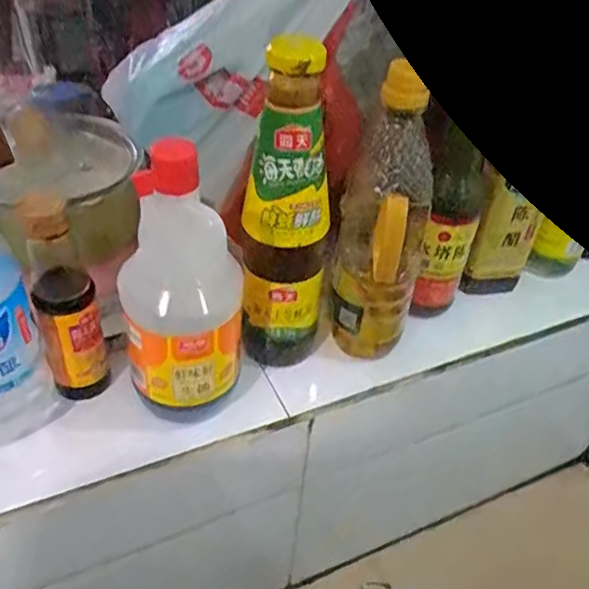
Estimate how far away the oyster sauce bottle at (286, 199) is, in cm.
47.8
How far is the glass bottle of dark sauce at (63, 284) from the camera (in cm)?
48.4
